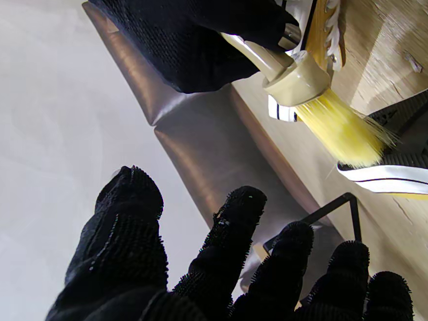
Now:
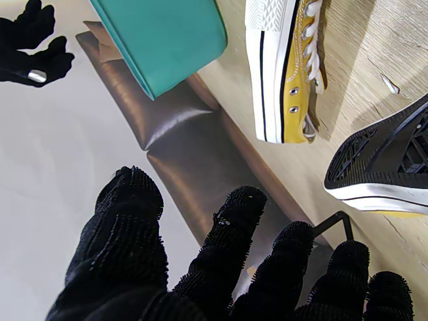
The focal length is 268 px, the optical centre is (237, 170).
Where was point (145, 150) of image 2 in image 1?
[152, 125]
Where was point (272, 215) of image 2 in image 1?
[278, 194]
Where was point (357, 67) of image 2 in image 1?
[379, 43]
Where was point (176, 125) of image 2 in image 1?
[184, 101]
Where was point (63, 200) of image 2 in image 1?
[71, 172]
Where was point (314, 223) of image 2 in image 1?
[319, 204]
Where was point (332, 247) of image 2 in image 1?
[337, 228]
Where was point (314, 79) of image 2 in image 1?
[332, 55]
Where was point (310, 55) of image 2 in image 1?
[331, 29]
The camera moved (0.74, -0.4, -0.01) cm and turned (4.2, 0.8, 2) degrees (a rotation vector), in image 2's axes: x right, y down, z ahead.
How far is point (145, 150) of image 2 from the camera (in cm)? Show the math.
In image 1: (152, 125)
Lens distortion: small
With the camera's turn undone = (152, 125) rotated by (-4.2, -0.8, -2) degrees = (147, 148)
Disparity in x = 147 − 145 = 2 px, too small to triangulate
Estimated depth ≈ 65.8 cm
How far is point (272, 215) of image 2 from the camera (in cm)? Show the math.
In image 1: (278, 194)
Lens distortion: small
With the camera's turn undone = (278, 194) rotated by (-4.2, -0.8, -2) degrees = (276, 212)
Disparity in x = 276 − 272 = 4 px, too small to triangulate
Estimated depth ≈ 57.2 cm
